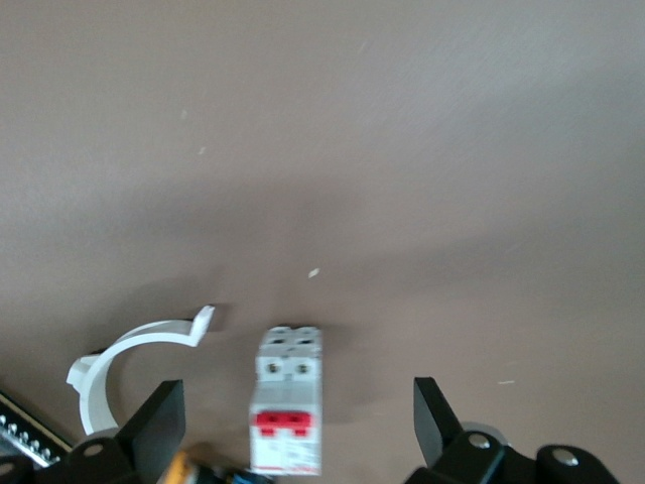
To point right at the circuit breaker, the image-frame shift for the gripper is down.
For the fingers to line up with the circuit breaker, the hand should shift 0.9 cm left.
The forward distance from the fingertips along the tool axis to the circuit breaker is 3.7 cm.
